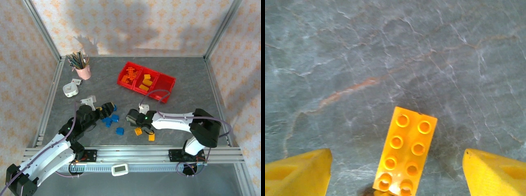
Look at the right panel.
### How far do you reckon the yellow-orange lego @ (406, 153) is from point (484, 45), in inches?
4.0

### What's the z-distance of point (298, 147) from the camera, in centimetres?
13.3

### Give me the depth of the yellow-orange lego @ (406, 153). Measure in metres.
0.114

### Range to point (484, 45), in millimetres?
121

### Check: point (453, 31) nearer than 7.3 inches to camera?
Yep.

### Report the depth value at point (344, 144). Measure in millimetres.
130

